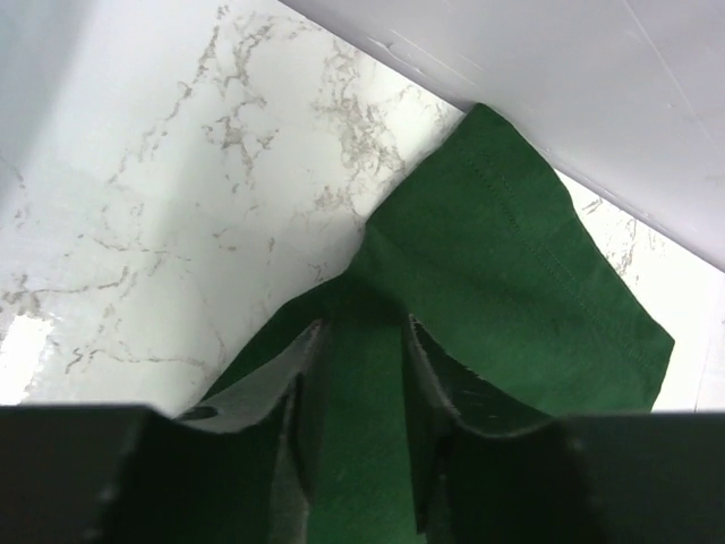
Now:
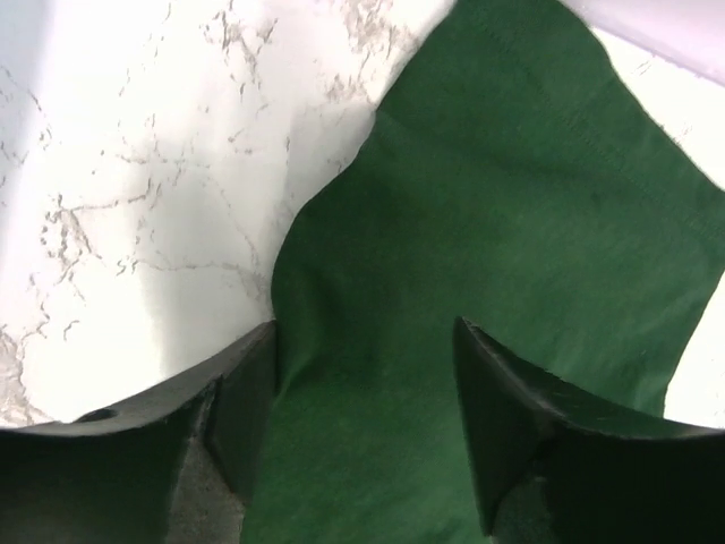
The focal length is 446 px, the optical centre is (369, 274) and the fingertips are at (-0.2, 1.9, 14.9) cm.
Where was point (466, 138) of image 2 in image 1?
[443, 256]
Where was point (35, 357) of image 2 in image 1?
out of view
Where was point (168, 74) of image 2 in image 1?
[164, 167]
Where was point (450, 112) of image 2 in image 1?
[432, 232]
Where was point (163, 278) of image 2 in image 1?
[121, 369]
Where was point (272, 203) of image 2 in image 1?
[248, 301]
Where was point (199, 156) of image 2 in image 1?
[182, 249]
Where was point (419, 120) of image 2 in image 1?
[402, 235]
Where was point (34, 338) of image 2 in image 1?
out of view
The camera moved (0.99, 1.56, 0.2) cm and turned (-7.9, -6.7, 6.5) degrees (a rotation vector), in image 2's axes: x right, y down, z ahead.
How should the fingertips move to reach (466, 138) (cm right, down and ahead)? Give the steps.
Same point in image 1: (443, 256)
Lens distortion: small
With the camera's turn undone = (443, 256) rotated by (7.9, 6.7, -6.5) degrees = (493, 181)
Shift in y = 181 - 138 = 43 px
Pixels from centre = 181 - 274 = -93 px
Depth = (focal length * move down - pixels from centre * move ahead) / shift = (446 * 1.56 - (-93) * 0.2) / 43 = (695.76 - (-18.6)) / 43 = 714.36 / 43 = 16.6 cm
Right of the camera = (x - centre x) * depth / focal length = (466 - 369) * 16.6 / 446 = 3.6 cm
Down from the camera = (y - centre y) * depth / focal length = (138 - 274) * 16.6 / 446 = -5.1 cm
Offset = (right, down, depth) - fingertips = (3.6, -5.1, 16.6) - (-0.2, 1.9, 14.9) = (3.8, -7.0, 1.7) cm
Between the fingers? no
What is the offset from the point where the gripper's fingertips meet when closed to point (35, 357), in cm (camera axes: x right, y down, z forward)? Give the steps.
Same point in image 1: out of view, so can't triangulate
Estimated depth: about 13.1 cm
Right of the camera: about -10.0 cm
Down from the camera: about 2.5 cm
Offset = (right, down, depth) - fingertips = (-10.0, 2.5, 13.1) - (-0.2, 1.9, 14.9) = (-9.8, 0.6, -1.8) cm
Between the fingers? no
